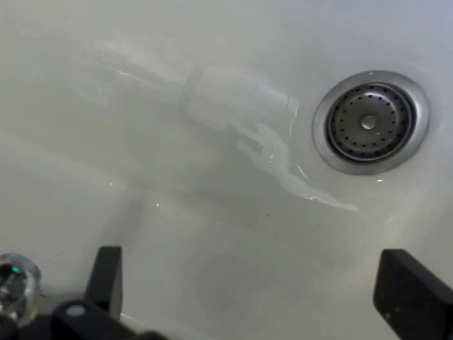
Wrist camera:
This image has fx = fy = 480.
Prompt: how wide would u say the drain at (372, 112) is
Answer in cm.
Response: 11.1

